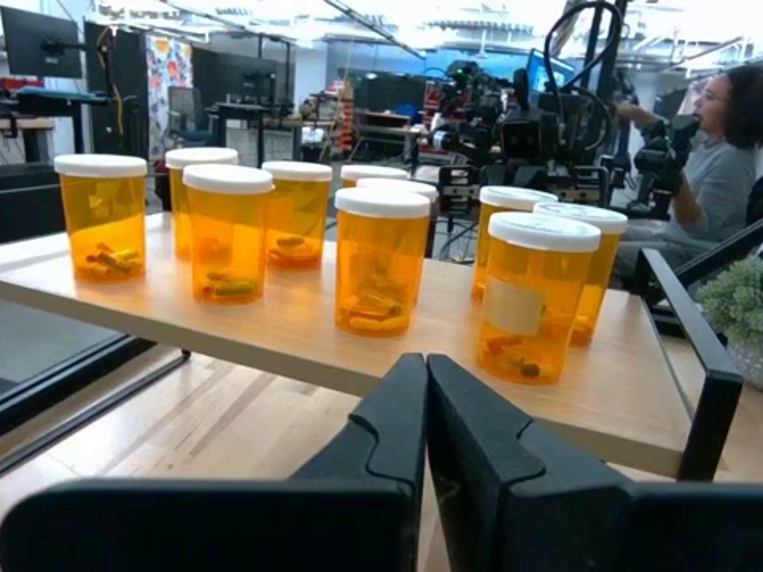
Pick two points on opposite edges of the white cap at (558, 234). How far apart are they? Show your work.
True size: about 4.2 cm
Endpoints: (490, 224), (599, 240)
Size in pixels = sqrt((599 - 490)^2 + (240 - 224)^2) = 110 px
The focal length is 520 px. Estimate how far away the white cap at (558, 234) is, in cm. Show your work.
Depth = focal length * true size / size in pixels = 520 * 4.2 / 110 = 19.9 cm
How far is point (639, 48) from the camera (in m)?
3.48
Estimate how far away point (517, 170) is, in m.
0.59
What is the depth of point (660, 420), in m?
0.20
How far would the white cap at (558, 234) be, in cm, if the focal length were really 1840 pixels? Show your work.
Depth = focal length * true size / size in pixels = 1840 * 4.2 / 110 = 70.3 cm
